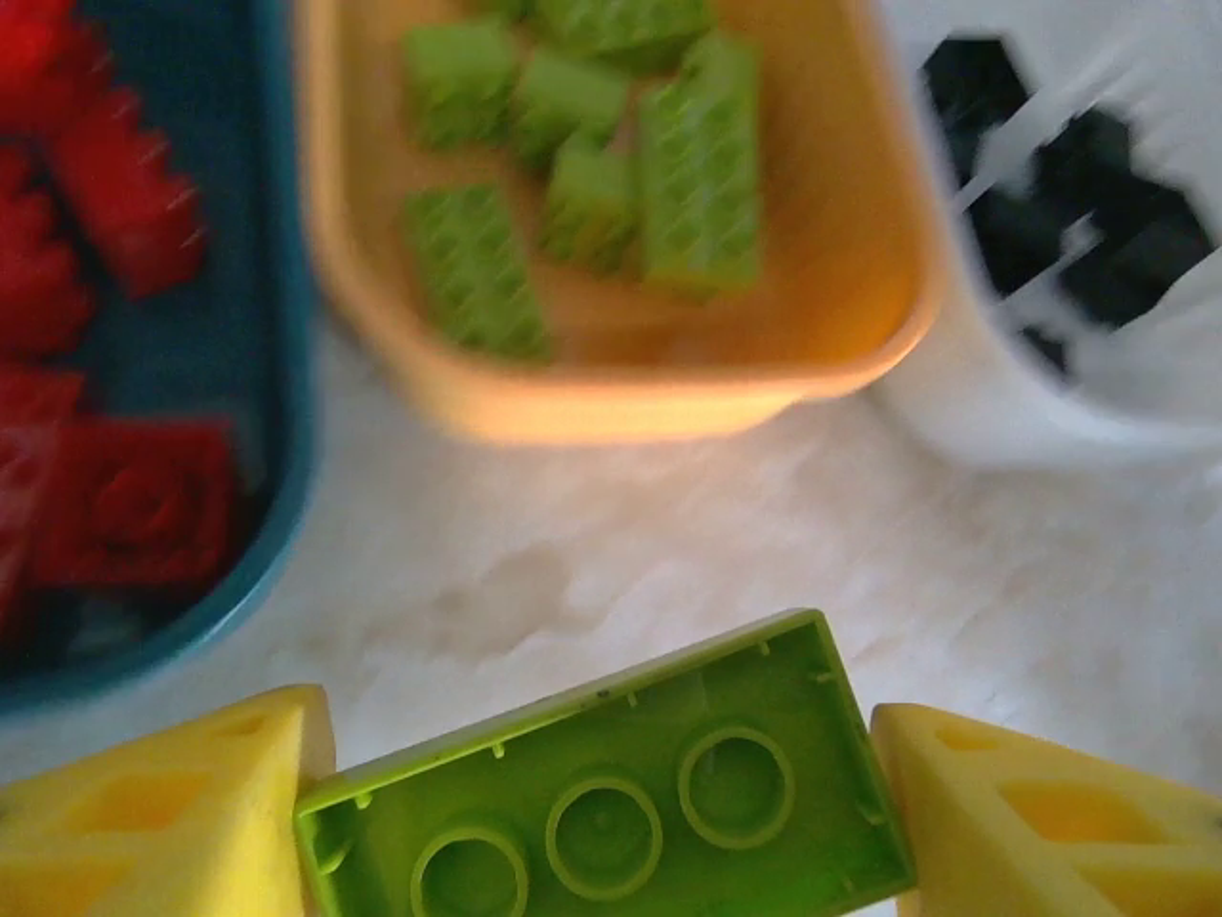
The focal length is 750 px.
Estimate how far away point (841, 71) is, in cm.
23.4
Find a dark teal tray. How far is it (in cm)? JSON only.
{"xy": [222, 344], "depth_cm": 20.7}
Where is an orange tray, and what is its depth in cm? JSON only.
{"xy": [846, 180], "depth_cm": 23.3}
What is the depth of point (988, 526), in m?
0.260
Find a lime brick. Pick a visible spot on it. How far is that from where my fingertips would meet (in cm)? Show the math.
Where the fingertips would meet: pixel (604, 739), depth ~ 9.4 cm
Lime brick: pixel (464, 243), depth ~ 22.6 cm
Ahead = object depth - fingertip depth = 22.6 - 9.4 = 13.2 cm
Right of the fingertips ~ -4.1 cm
Down from the fingertips ~ -10.1 cm
Total distance = sqrt(ahead**2 + right**2 + down**2) = sqrt(13.2**2 + (-4.1)**2 + (-10.1)**2) = 17.1 cm
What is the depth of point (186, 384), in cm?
20.2
